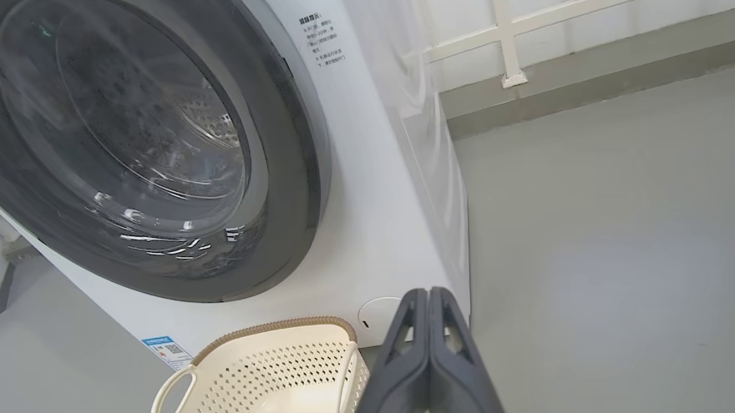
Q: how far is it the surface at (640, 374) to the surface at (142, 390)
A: About 85.6 centimeters, straight-line.
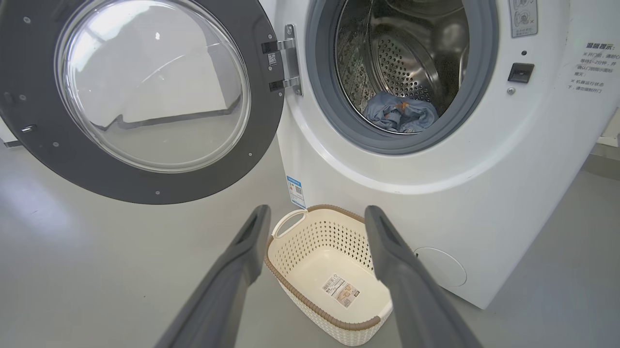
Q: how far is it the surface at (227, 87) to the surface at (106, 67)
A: About 16.4 centimeters, straight-line.
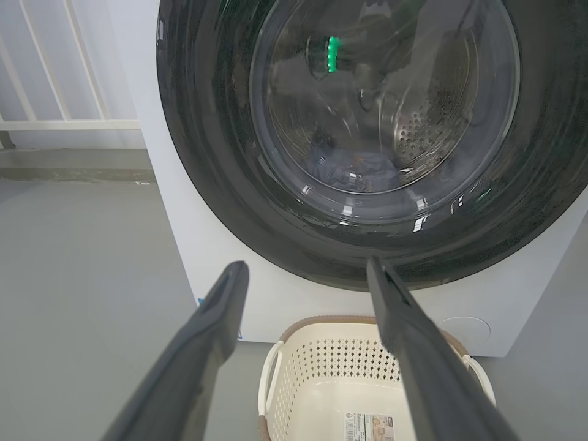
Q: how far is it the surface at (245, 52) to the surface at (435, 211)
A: About 28.2 centimeters, straight-line.
